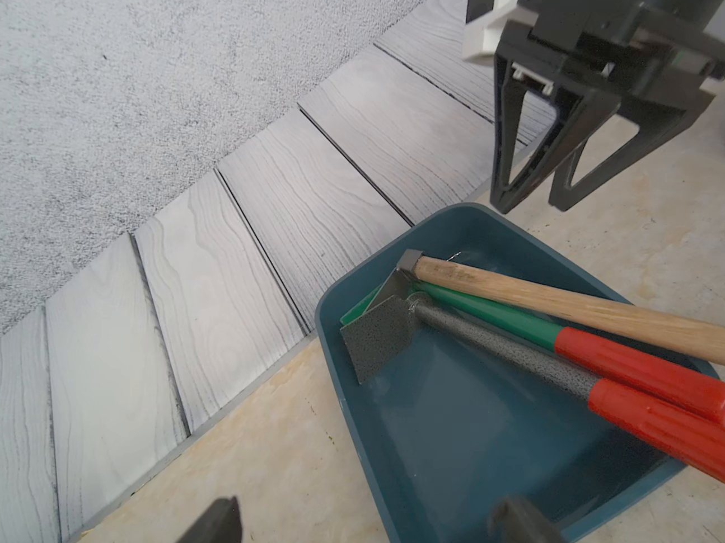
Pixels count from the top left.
- What's the camera's distance to the red grip at (643, 373)?
[a] 5.4in [b] 15.3in [c] 9.1in
- c
- What's the range from the camera to point (289, 85)?
[a] 11.8in [b] 18.5in
- b
- For point (296, 353) and point (640, 138), how much farther from the camera is the first?
[a] 32.9in [b] 16.7in [c] 23.5in [d] 11.9in
- d
